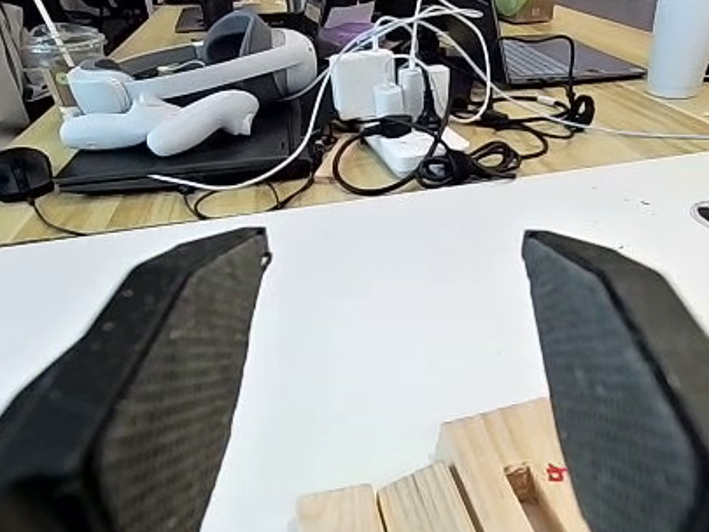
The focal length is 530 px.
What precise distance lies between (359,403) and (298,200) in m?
0.277

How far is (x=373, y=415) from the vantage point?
0.301m

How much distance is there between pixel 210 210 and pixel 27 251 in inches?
5.99

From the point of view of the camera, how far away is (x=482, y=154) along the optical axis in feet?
1.819

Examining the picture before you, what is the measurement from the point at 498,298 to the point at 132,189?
0.400 meters

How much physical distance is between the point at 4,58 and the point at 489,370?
1.019m

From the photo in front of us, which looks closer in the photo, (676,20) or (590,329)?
(590,329)

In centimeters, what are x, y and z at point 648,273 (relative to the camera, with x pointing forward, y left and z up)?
(7.1, -4.1, -0.1)

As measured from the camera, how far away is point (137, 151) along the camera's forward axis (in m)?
0.594

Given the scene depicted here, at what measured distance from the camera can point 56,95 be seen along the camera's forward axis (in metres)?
0.715

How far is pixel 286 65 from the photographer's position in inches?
26.02

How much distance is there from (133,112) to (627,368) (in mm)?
607

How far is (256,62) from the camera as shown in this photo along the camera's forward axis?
0.633 m

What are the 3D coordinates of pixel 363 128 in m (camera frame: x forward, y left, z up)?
(0.637, -0.011, 0.169)

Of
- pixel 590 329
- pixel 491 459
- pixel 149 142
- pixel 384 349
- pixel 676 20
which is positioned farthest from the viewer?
pixel 676 20

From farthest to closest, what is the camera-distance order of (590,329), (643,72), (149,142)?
(643,72) → (149,142) → (590,329)

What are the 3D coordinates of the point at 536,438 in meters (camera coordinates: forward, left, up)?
(0.249, -0.086, -0.081)

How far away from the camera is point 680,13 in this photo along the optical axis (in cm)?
66.1

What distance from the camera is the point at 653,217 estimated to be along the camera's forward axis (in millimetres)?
449

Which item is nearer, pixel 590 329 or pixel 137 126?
pixel 590 329

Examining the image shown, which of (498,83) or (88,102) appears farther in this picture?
(498,83)

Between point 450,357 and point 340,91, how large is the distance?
1.340 feet

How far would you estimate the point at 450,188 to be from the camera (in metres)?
0.531
